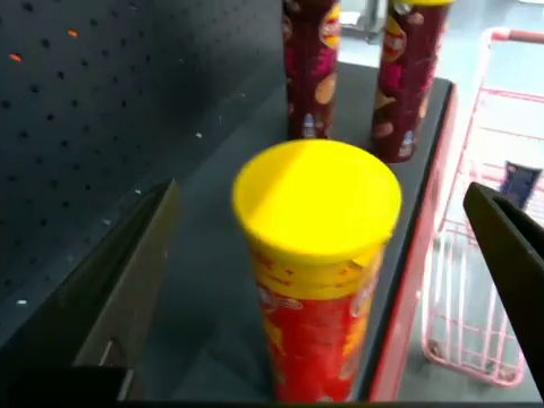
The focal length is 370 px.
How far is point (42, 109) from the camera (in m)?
0.322
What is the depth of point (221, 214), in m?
0.452
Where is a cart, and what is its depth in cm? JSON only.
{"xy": [469, 343], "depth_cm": 123.2}
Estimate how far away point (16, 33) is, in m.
0.293
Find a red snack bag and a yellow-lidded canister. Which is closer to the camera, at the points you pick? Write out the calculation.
Red snack bag: at (311, 16), depth ≈ 41.5 cm
Yellow-lidded canister: at (315, 198), depth ≈ 15.6 cm
Compare the depths: 15.6 < 41.5
Answer: yellow-lidded canister
